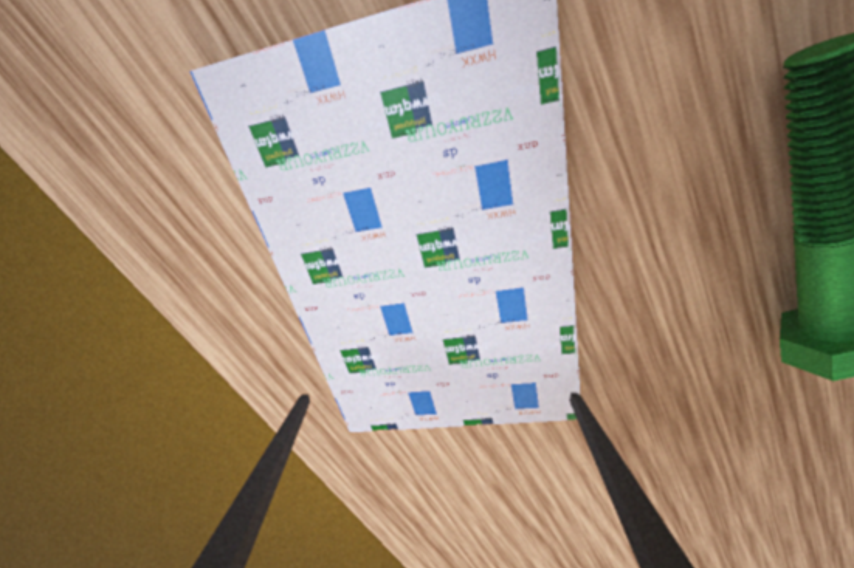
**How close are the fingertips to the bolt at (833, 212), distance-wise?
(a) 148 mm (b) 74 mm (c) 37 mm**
a

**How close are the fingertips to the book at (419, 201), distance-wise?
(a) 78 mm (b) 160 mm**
a

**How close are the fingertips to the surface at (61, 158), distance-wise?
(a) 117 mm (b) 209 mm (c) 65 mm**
b

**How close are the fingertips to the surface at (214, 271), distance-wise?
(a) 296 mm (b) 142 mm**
b

